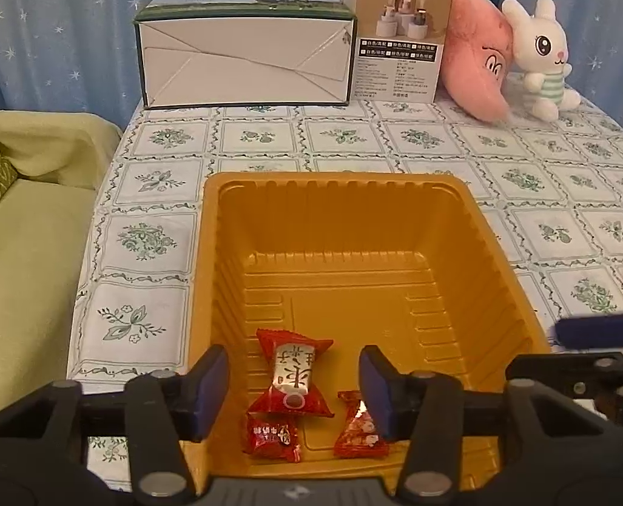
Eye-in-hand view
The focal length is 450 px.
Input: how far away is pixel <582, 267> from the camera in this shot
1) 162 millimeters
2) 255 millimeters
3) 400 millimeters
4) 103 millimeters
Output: 3
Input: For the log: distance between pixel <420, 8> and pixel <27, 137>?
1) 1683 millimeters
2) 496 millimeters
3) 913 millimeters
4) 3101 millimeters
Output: 3
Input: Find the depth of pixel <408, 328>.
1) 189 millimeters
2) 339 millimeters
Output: 2
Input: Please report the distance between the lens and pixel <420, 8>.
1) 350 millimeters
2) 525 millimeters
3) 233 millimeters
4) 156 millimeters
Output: 2
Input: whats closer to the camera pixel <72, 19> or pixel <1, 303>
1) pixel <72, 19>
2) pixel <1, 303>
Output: 2
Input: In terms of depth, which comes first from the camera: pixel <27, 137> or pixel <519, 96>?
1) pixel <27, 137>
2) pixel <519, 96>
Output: 2
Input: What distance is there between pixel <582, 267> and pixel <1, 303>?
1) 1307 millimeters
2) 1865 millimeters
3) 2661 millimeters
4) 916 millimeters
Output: 4
